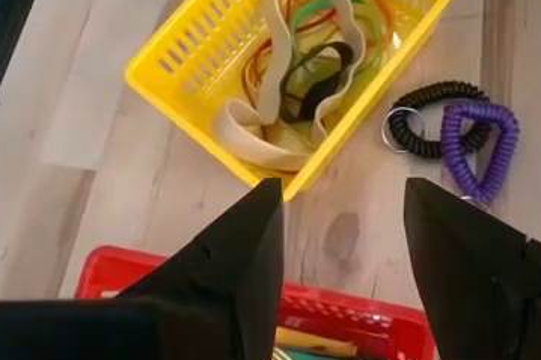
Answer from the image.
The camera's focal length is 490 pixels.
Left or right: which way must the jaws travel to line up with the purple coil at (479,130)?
Right
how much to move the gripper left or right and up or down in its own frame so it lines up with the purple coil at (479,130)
8.1 cm right, then 4.4 cm down
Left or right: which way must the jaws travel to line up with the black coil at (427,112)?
Right
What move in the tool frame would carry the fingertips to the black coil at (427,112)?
5.7 cm right, then 4.0 cm down, then 15.9 cm forward
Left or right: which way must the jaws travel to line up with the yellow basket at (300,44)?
Left
